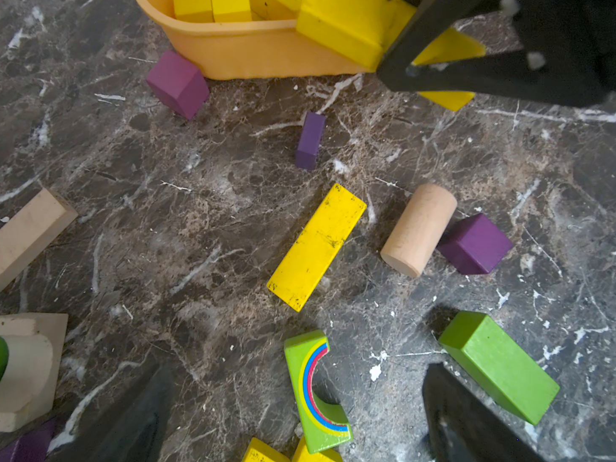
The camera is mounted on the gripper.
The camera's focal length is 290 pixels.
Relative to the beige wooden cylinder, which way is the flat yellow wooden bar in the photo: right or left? Left.
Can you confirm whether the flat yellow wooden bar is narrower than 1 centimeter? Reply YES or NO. NO.
